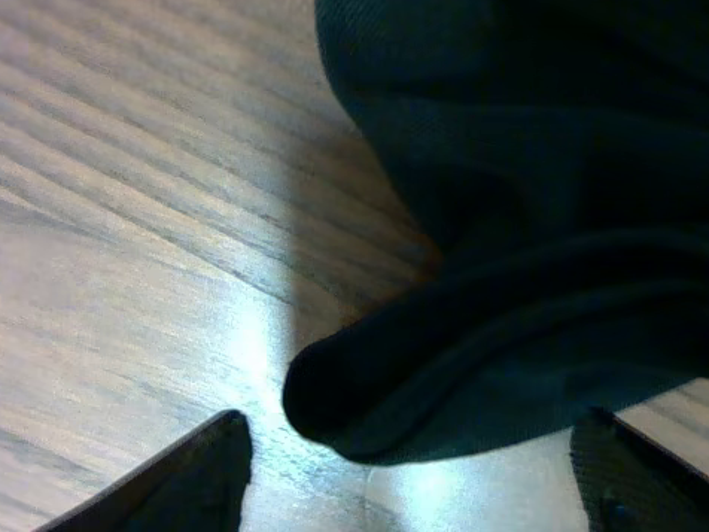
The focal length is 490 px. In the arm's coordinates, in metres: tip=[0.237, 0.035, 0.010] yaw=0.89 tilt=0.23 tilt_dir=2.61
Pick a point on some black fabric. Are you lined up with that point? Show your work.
Black fabric: at (626, 139)
Spot straight below the gripper: (410, 409)
Offset right in the picture ≈ 0.042 m
Offset up in the picture ≈ 0.057 m
Picture right, in the arm's axes = (cos(yaw), sin(yaw)) = (cos(0.89), sin(0.89)) = (0.629, 0.777)
Picture up, in the arm's axes = (-sin(yaw), cos(yaw)) = (-0.777, 0.629)
Move = offset right × picture right + offset up × picture up = 0.042 × (0.629, 0.777) + 0.057 × (-0.777, 0.629) = (-0.018, 0.068) m
Target = tip + move = (0.237, 0.035) + (-0.018, 0.068) = (0.219, 0.103) m
Distance to move = √((-0.018)² + 0.068²) = 0.070 m
Lined up (within 0.02 m)? 0.070 ≥ 0.02, so no
